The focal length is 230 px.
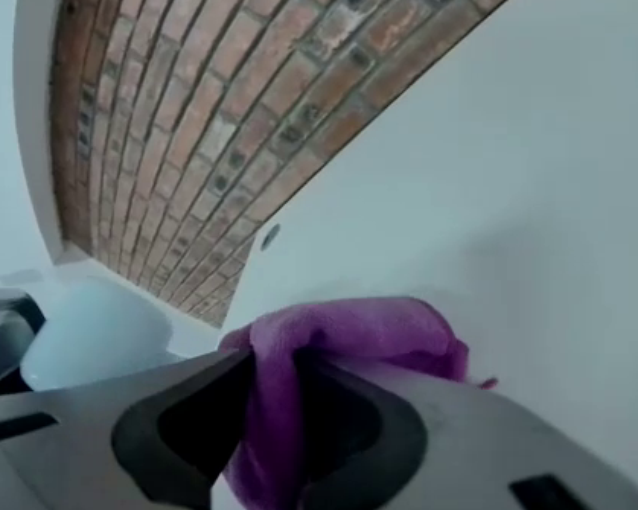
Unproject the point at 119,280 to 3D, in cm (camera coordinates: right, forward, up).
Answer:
(-97.7, 87.3, -15.2)

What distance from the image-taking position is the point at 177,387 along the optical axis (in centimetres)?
5.9

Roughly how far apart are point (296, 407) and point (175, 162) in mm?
550

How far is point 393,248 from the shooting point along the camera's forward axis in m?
0.197

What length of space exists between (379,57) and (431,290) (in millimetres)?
356

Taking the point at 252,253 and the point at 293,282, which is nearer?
the point at 293,282

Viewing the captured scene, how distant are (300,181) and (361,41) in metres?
0.281

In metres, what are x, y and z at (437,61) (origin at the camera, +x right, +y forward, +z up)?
(0.204, 0.284, 0.295)

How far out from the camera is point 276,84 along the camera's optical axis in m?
0.325

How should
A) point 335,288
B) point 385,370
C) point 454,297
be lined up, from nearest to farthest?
1. point 385,370
2. point 454,297
3. point 335,288

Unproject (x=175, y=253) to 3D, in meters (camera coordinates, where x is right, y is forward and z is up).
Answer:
(-0.492, 0.694, -0.001)

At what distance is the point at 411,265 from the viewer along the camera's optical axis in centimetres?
17.4

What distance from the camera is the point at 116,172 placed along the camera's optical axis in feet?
1.500

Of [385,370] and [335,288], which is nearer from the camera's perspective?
[385,370]

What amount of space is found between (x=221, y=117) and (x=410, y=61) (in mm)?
348

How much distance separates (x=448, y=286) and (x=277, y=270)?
0.835 feet

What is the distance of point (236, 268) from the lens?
714 mm

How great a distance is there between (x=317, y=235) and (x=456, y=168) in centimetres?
18.5

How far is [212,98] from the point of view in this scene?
0.337 meters

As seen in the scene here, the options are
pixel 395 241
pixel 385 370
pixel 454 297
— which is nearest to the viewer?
pixel 385 370

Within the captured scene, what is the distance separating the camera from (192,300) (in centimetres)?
94.1

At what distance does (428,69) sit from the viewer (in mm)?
295

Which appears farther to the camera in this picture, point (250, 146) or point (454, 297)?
point (250, 146)
